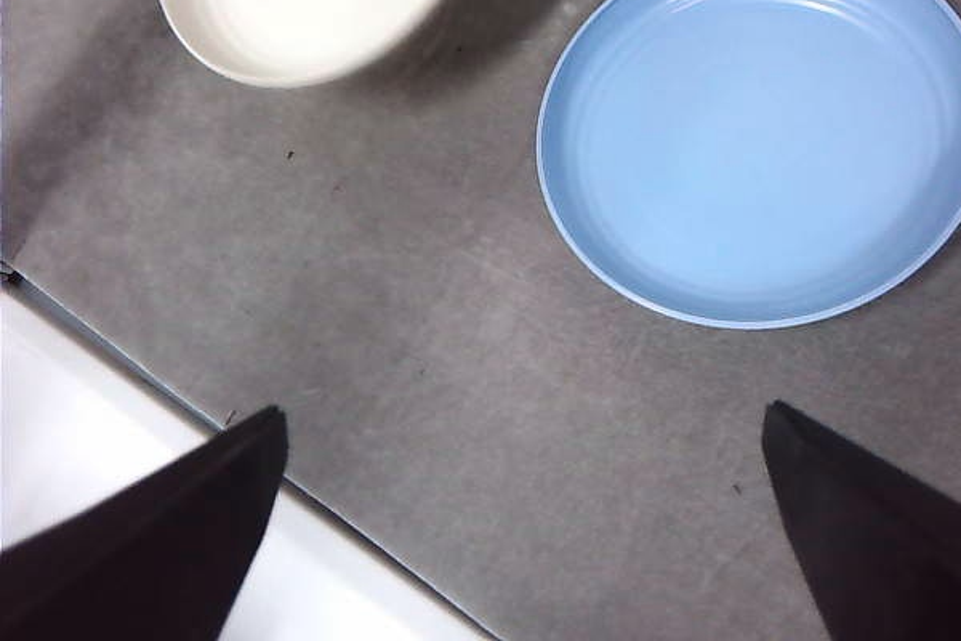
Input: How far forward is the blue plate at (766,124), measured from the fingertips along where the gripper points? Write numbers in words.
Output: two hundred forty-nine millimetres
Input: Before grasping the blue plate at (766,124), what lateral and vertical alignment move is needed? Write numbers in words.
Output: right: one hundred eighteen millimetres; up: three millimetres
